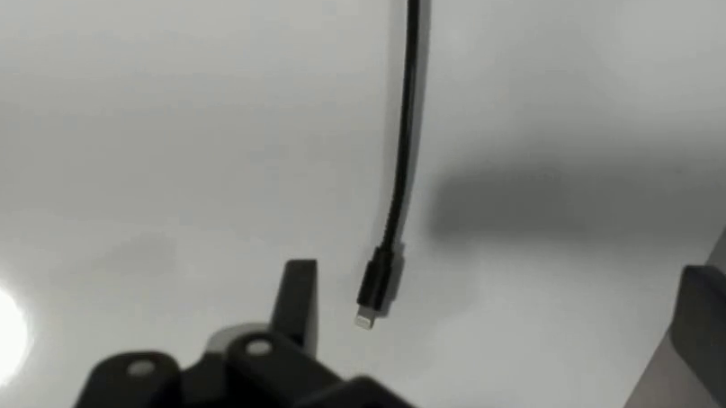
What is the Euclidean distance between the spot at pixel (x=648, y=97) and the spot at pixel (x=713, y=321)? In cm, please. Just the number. 9.6
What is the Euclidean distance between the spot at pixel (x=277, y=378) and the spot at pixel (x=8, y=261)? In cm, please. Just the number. 15.2
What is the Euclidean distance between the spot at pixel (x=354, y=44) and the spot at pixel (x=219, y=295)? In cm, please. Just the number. 9.3
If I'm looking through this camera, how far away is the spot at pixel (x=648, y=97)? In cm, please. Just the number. 21.4
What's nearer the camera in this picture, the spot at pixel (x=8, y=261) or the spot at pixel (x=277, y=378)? spot at pixel (x=277, y=378)
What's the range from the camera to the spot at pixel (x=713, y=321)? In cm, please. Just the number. 14.1
